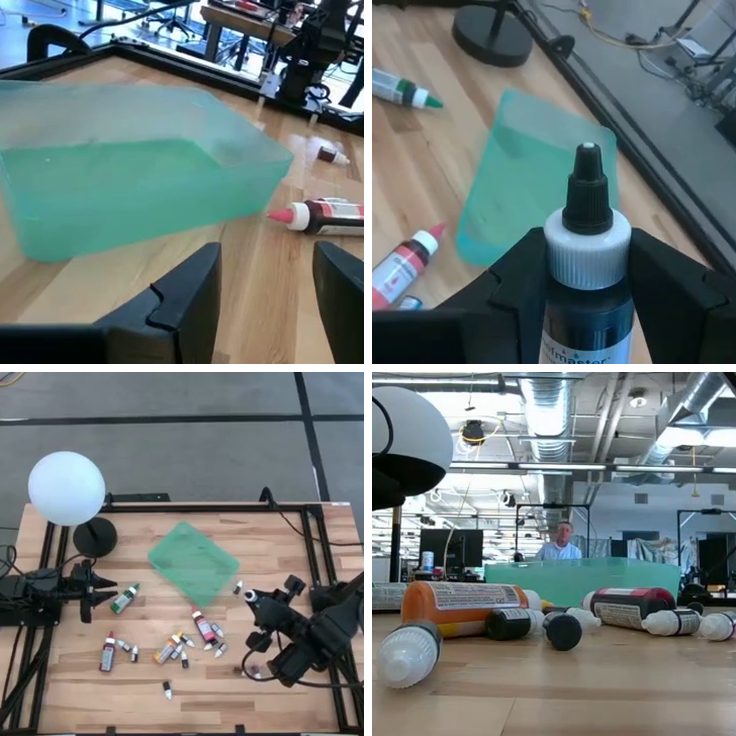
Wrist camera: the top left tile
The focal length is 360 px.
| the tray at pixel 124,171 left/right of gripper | Left |
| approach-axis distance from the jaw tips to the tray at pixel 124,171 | 27.7 centimeters |
